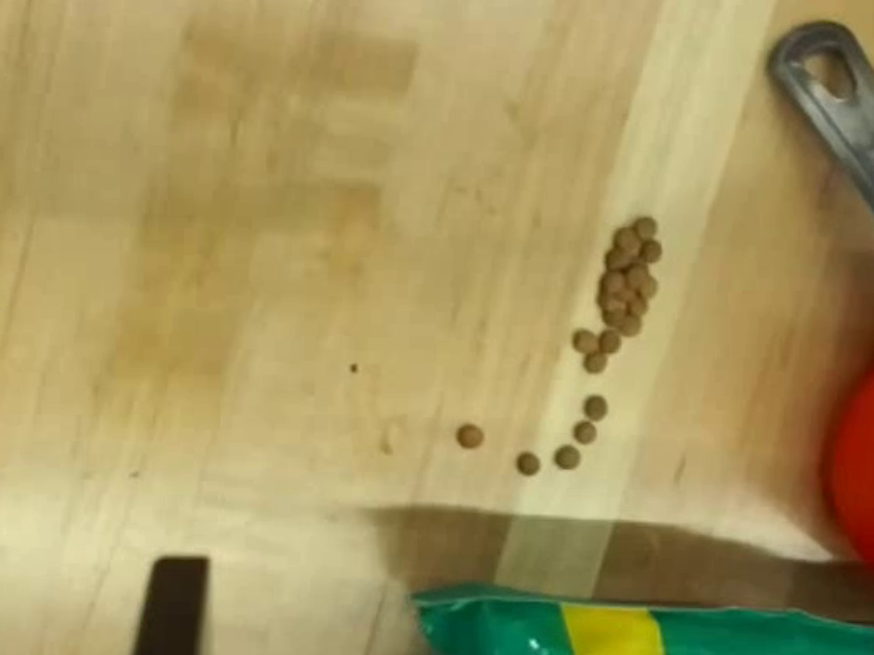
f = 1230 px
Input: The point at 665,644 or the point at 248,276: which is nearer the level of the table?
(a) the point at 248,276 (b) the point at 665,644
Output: a
